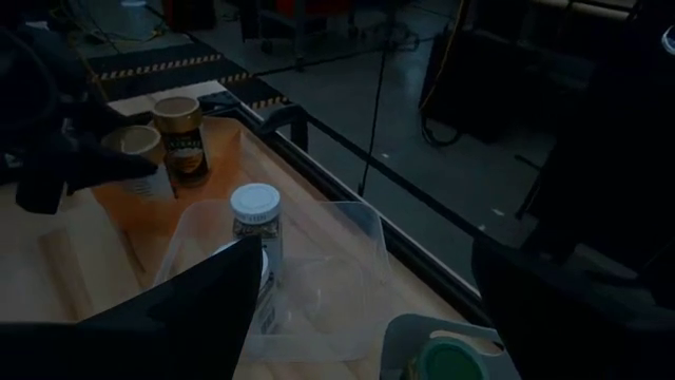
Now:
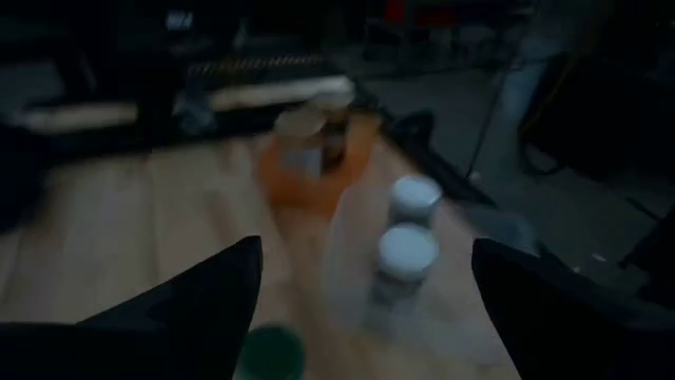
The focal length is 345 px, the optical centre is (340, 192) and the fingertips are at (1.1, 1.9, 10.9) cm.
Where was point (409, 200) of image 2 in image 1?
[246, 208]
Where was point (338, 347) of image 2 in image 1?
out of view
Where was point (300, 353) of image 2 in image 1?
out of view
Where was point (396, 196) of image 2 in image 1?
[233, 207]
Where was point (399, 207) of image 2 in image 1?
[238, 217]
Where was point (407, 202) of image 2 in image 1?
[244, 210]
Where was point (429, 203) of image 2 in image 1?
[269, 207]
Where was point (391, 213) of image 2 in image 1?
[236, 223]
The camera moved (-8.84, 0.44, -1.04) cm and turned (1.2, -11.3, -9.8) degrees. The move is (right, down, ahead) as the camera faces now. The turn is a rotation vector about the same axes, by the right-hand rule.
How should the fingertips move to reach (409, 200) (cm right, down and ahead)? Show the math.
Match in image 1: (246, 208)
Lens distortion: small
Without the rotation = (246, 208) rotated by (-1.2, 11.3, 9.8) degrees = (314, 205)
Parallax in x = 314 - 409 = -95 px
Pixels from centre = 314 - 340 = -26 px
Depth = (focal length · move right - pixels from centre · move ahead) / parallax = (345 · (-8.84) - (-26) · (-1.04)) / (-95) = (-3049.8 - 27.04) / (-95) = -3076.84 / (-95) = 32.4 cm
Right of the camera = (x - centre x) · depth / focal length = (409 - 340) · 32.4 / 345 = 6.5 cm
Down from the camera = (y - centre y) · depth / focal length = (200 - 192) · 32.4 / 345 = 0.8 cm
From the fingertips = (right, down, depth) - fingertips = (6.5, 0.8, 32.4) - (1.1, 1.9, 10.9) = (5.4, -1.1, 21.5) cm
Between the fingers? no
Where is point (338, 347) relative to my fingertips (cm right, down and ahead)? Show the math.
Match in image 1: out of view, so can't triangulate
Depth by eye ≈ 32.1 cm
Right of the camera ≈ -0.2 cm
Down from the camera ≈ 14.6 cm
From the fingertips = (right, down, depth) - fingertips = (-0.2, 14.6, 32.1) - (1.1, 1.9, 10.9) = (-1.3, 12.7, 21.2) cm
Between the fingers? no
